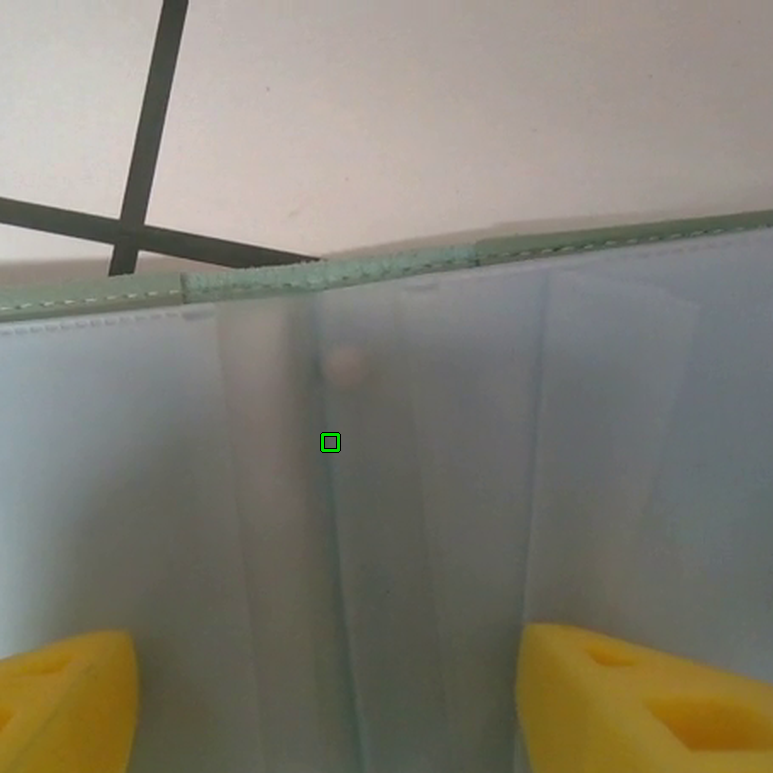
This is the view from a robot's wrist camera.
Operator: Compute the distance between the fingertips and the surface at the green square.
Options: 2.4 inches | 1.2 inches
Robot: 1.2 inches
